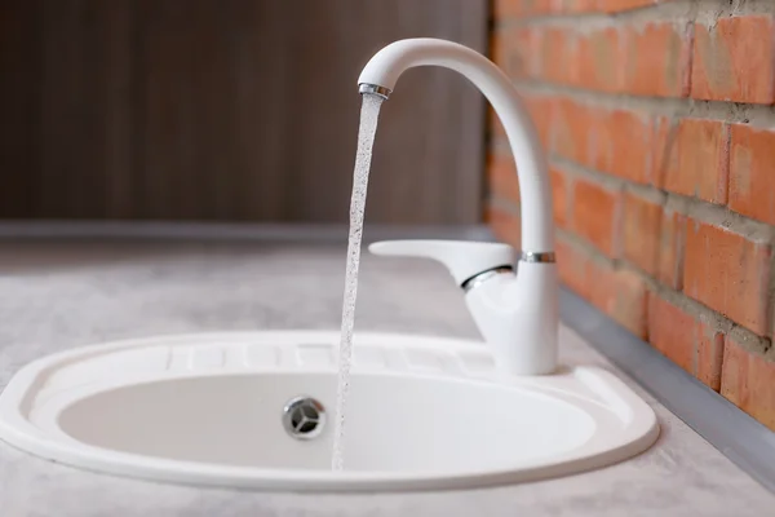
what's the real distance the faucet lever handle located at (451, 255) to the white faucet located at (490, 264) Answer: 0.03 metres
Could you work out the distance between the brick located at (727, 273) and the chrome ring on faucet located at (485, 277)? Answer: 0.22 metres
Report the depth value at the white faucet located at (490, 264). Answer: 1.47 metres
